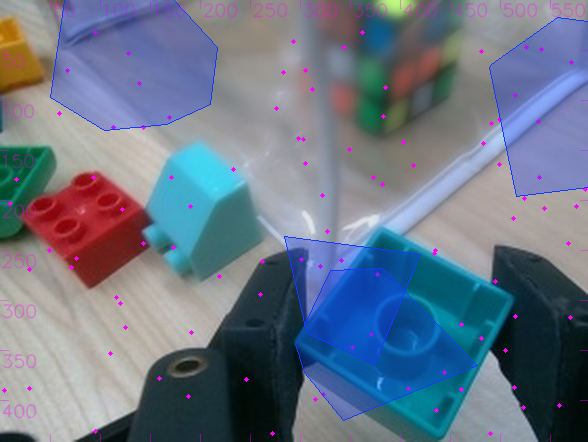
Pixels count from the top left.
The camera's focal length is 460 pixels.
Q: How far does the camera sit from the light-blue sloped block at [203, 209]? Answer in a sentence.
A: The depth is 15.3 cm.
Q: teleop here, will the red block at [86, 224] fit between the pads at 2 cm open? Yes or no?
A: No.
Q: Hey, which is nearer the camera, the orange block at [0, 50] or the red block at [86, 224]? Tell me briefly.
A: Going with the red block.
